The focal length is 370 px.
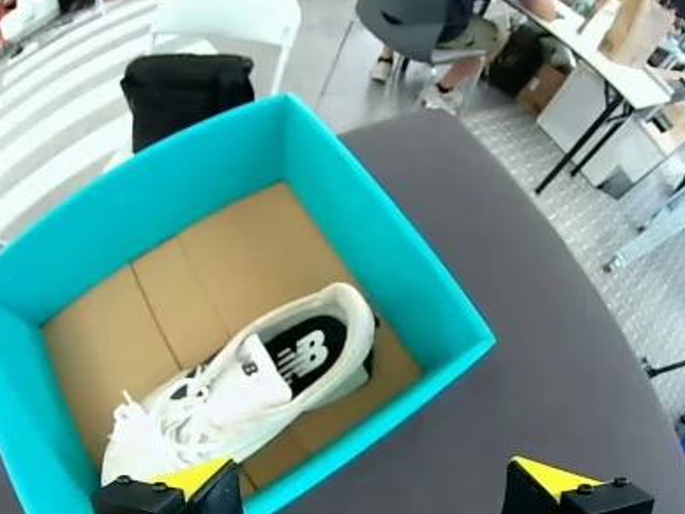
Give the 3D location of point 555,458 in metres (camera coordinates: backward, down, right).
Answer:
(-0.340, 0.230, 0.253)

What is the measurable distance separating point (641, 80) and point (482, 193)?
55.90 inches

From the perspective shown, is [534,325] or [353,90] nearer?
[534,325]

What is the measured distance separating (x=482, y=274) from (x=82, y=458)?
1.653 feet

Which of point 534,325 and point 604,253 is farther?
point 604,253

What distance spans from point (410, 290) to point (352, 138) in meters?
0.291

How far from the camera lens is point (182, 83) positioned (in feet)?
2.473

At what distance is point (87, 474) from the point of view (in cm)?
25.1

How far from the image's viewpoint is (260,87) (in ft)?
5.518

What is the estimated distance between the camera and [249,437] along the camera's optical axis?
0.250m

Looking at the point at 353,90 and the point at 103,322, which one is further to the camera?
the point at 353,90

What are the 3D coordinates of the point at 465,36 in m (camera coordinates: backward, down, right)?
(-1.265, -0.924, 0.459)

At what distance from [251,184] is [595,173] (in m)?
2.035

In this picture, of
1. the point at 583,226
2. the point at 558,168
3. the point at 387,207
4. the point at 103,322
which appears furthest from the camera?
the point at 583,226

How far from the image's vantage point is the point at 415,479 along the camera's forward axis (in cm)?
31.8

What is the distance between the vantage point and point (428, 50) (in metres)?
1.182

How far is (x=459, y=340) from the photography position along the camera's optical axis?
283 millimetres

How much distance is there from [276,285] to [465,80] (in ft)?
5.561

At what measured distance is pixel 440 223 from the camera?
0.471m

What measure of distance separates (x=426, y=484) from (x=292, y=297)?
0.241 metres

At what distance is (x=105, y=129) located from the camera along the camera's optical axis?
4.970ft

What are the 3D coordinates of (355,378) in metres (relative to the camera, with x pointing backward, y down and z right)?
(-0.328, 0.111, 0.012)

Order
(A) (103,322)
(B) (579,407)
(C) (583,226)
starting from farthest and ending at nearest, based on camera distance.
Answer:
(C) (583,226) → (B) (579,407) → (A) (103,322)
